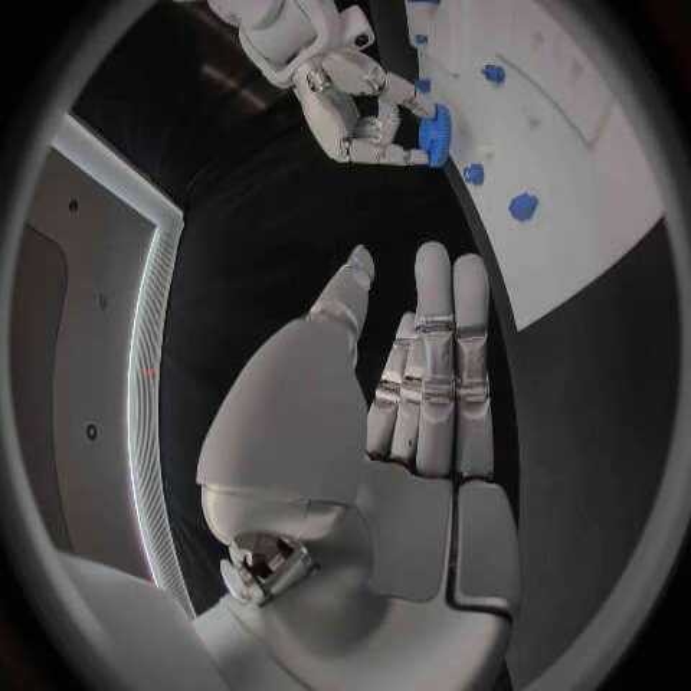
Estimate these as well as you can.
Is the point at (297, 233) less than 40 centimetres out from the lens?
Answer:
nope
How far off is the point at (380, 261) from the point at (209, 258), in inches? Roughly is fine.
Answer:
about 43 inches
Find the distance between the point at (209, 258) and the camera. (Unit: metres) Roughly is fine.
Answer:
about 1.03 metres
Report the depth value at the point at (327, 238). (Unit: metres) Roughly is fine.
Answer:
about 0.79 metres
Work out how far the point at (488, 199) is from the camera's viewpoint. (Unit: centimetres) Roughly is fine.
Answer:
about 18 centimetres
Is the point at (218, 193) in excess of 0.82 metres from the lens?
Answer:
yep
